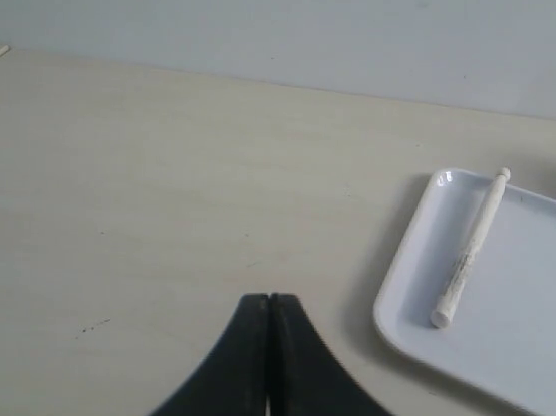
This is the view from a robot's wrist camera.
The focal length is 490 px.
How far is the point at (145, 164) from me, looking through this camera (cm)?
47.7 centimetres
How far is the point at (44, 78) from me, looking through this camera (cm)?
60.1 centimetres
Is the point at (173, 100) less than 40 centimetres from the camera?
no
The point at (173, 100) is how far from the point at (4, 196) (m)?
0.242 metres
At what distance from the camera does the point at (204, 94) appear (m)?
0.621 metres
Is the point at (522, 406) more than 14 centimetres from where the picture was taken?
yes
